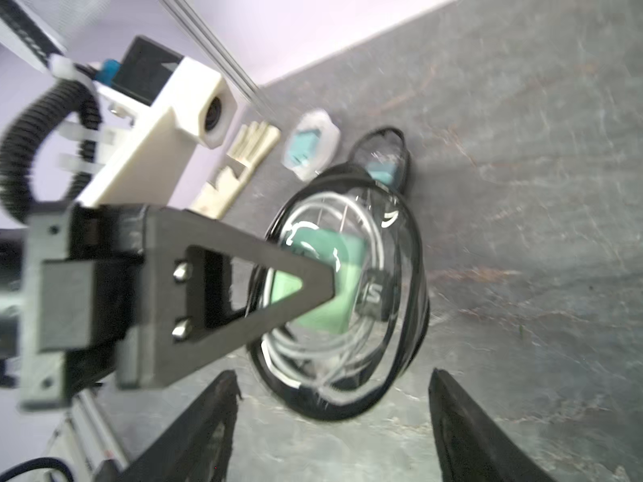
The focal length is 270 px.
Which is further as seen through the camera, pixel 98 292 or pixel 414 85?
pixel 414 85

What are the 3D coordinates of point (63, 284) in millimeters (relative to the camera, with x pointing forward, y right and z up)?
(78, -72, -11)

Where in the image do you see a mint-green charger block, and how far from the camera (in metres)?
(344, 267), 0.117 metres

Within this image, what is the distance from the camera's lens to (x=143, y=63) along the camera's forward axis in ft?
0.384

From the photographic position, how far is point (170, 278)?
9.2cm

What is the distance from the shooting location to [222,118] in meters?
0.124

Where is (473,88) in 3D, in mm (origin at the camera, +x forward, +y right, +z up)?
(306, 179, 167)

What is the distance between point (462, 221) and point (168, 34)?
0.720 metres

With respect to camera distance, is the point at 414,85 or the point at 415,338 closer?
the point at 415,338

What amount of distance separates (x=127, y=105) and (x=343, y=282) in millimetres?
111

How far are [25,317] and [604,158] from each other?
0.340 m

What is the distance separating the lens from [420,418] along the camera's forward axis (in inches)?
8.15

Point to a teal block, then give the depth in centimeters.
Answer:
(310, 144), 39.2 centimeters

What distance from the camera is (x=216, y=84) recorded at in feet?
0.372

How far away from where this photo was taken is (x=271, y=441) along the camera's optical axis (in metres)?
0.272

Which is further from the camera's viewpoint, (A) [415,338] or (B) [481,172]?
(B) [481,172]

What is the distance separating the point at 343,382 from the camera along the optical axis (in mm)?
113

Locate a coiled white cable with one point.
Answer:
(310, 350)

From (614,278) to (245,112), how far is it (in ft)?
2.403

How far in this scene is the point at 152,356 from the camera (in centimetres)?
9.2
